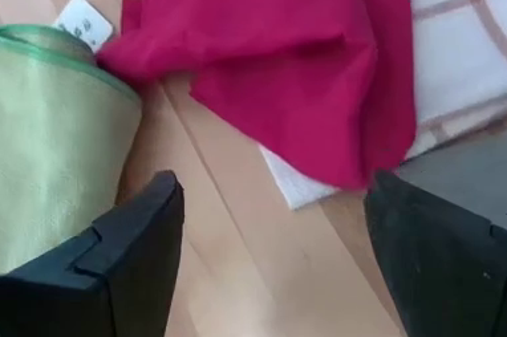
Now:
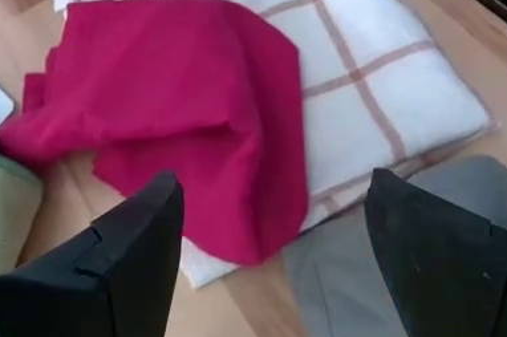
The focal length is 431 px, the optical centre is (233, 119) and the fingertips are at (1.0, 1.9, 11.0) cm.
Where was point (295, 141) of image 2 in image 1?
[404, 64]
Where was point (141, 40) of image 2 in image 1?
out of view
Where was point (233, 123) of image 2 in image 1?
[348, 35]
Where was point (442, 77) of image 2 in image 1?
out of view
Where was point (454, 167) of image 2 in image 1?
out of view
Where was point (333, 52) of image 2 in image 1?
out of view
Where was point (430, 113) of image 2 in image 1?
out of view
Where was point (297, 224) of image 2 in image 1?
[403, 152]
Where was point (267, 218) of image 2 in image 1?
[371, 142]
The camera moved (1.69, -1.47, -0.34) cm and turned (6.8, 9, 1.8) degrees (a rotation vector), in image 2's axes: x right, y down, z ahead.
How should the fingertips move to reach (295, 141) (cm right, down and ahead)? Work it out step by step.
Same point in image 1: (404, 64)
Lens distortion: small
Without the rotation = (404, 64) rotated by (-6.8, -9, -1.8) degrees = (328, 113)
Shift in x = 328 - 295 = 33 px
Pixels from centre = 328 - 233 = 95 px
Depth = (focal length · move right - pixels from centre · move ahead) / shift = (431 · 1.69 - 95 · (-0.34)) / 33 = (728.39 - (-32.3)) / 33 = 760.69 / 33 = 23.1 cm
Right of the camera = (x - centre x) · depth / focal length = (295 - 233) · 23.1 / 431 = 3.3 cm
Down from the camera = (y - centre y) · depth / focal length = (141 - 119) · 23.1 / 431 = 1.2 cm
From the fingertips = (right, down, depth) - fingertips = (3.3, 1.2, 23.1) - (1.0, 1.9, 11.0) = (2.3, -0.7, 12.1) cm
If I closed now, would that point be between the fingertips? no
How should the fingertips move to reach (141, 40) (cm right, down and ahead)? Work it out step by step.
Same point in image 1: out of view, so can't triangulate
Estimated depth ≈ 23.1 cm
Right of the camera = (x - centre x) · depth / focal length = (141 - 233) · 23.1 / 431 = -4.9 cm
Down from the camera = (y - centre y) · depth / focal length = (40 - 119) · 23.1 / 431 = -4.2 cm
From the fingertips = (right, down, depth) - fingertips = (-4.9, -4.2, 23.1) - (1.0, 1.9, 11.0) = (-5.9, -6.1, 12.1) cm
If I closed now, would that point be between the fingertips? no
